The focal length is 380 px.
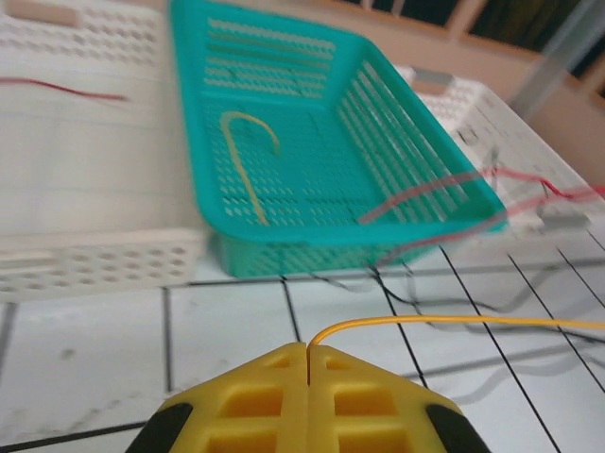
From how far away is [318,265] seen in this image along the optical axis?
1.040 feet

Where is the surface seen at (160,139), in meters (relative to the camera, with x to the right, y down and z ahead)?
(-0.152, -0.097, 0.402)

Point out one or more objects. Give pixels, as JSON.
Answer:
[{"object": "yellow cable", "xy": [426, 319]}]

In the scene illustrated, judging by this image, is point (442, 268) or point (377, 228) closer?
point (377, 228)

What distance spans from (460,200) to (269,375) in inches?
12.87

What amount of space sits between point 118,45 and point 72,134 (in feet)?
0.45

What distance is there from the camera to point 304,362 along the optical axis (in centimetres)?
8.0

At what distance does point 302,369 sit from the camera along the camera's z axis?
7.7 cm

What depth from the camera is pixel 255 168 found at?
0.42 m

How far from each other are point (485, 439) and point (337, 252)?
0.620ft

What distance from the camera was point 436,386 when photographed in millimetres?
310

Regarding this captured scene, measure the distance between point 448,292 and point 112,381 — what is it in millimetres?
313

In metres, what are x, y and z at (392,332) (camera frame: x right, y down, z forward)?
(0.082, 0.093, 0.332)

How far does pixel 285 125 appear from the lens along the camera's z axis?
1.609 ft

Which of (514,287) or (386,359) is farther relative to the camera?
(514,287)

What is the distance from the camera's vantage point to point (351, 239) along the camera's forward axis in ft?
0.80

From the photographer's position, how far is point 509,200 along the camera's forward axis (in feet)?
1.79

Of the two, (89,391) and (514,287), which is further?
(514,287)
